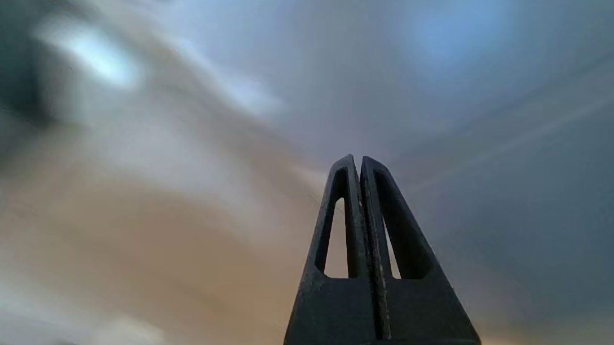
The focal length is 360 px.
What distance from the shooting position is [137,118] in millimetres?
546

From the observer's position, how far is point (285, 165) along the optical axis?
1.898 feet

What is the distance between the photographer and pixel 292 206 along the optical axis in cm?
62.9

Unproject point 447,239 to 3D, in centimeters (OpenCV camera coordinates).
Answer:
(22.4, 10.8, 57.2)

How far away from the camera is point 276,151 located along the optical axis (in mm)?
562

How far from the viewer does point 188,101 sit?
1.690 ft

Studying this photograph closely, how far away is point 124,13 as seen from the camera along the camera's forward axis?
1.418 feet

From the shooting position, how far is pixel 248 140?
55.5cm

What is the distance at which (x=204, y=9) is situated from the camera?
1.411 ft

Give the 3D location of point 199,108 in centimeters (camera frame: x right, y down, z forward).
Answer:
(-15.2, -9.0, 52.3)

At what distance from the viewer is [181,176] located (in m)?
0.619
